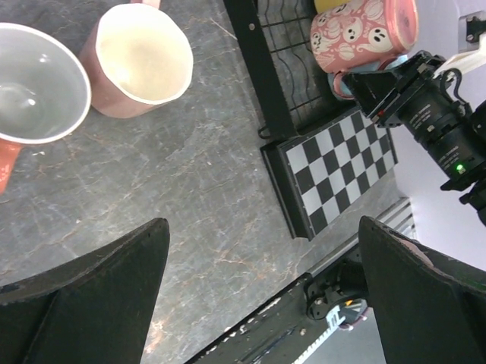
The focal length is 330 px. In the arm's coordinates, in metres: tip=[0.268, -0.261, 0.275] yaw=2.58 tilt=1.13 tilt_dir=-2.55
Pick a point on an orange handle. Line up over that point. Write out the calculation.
Orange handle: pixel (4, 152)
Where the gripper would land: (101, 217)
Offset right in the picture ≈ -0.087 m
Offset up in the picture ≈ 0.048 m
Picture right, in the arm's axes = (cos(yaw), sin(yaw)) = (cos(2.58), sin(2.58)) = (-0.846, 0.533)
Picture up, in the arm's axes = (-sin(yaw), cos(yaw)) = (-0.533, -0.846)
Move = offset right × picture right + offset up × picture up = -0.087 × (-0.846, 0.533) + 0.048 × (-0.533, -0.846) = (0.048, -0.087) m
Goal = tip + move = (0.268, -0.261) + (0.048, -0.087) = (0.316, -0.348) m
Length of the move = √(0.048² + (-0.087)²) = 0.099 m
Lined up already (within 0.02 m)? 0.099 ≥ 0.02, so no
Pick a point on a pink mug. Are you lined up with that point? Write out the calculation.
Pink mug: pixel (364, 30)
Where the gripper would land: (101, 217)
Offset right in the picture ≈ 0.253 m
Offset up in the picture ≈ 0.230 m
Picture right, in the arm's axes = (cos(yaw), sin(yaw)) = (cos(2.58), sin(2.58)) = (-0.846, 0.533)
Picture up, in the arm's axes = (-sin(yaw), cos(yaw)) = (-0.533, -0.846)
Move = offset right × picture right + offset up × picture up = 0.253 × (-0.846, 0.533) + 0.230 × (-0.533, -0.846) = (-0.337, -0.060) m
Goal = tip + move = (0.268, -0.261) + (-0.337, -0.060) = (-0.069, -0.321) m
Length of the move = √((-0.337)² + (-0.060)²) = 0.342 m
Lined up (within 0.02 m)? 0.342 ≥ 0.02, so no
